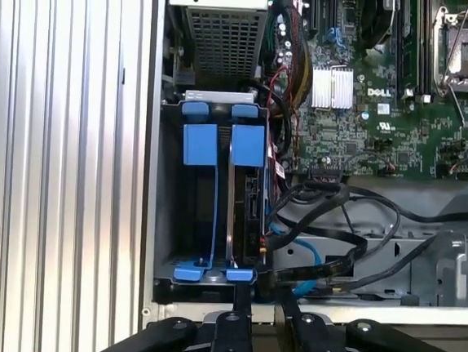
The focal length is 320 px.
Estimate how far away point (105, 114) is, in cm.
35.9
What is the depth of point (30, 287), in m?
0.343
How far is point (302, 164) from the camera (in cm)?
34.5
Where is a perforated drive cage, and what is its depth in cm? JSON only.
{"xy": [227, 36], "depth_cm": 23.2}
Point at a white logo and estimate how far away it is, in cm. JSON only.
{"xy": [383, 93], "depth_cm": 35.2}
